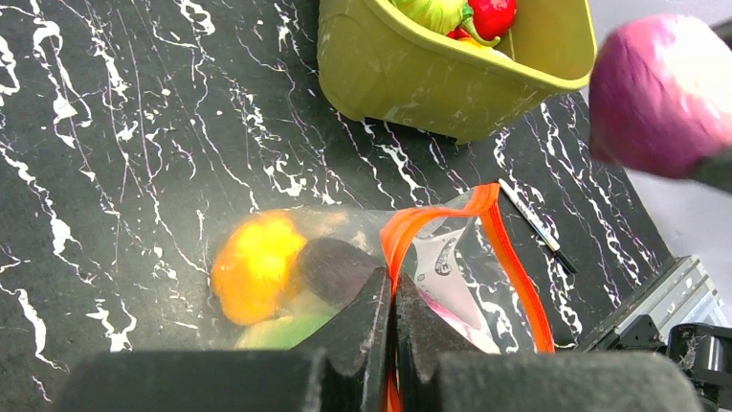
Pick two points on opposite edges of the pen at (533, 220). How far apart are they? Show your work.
Actual size ≈ 16.2 cm
Edge pixels: (500, 179), (575, 273)
Size in the image = sqrt((575 - 500)^2 + (273 - 179)^2) = 120 px
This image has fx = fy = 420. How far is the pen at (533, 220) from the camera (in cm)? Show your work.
Depth = focal length * actual size / size in the image = 420 * 16.2 / 120 = 56.7 cm
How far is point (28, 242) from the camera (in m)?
0.307
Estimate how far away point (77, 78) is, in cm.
35.4
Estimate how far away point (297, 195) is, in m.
0.413
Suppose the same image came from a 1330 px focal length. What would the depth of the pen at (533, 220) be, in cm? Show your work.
Depth = focal length * actual size / size in the image = 1330 * 16.2 / 120 = 179.6 cm
